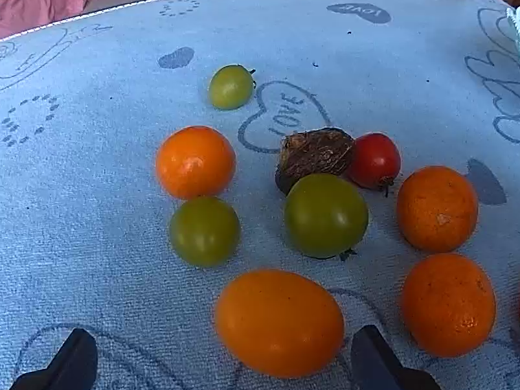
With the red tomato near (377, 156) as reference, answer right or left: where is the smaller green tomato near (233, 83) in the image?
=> Left
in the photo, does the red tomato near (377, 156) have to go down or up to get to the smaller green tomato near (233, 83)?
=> Up
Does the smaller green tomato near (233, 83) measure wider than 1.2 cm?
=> Yes
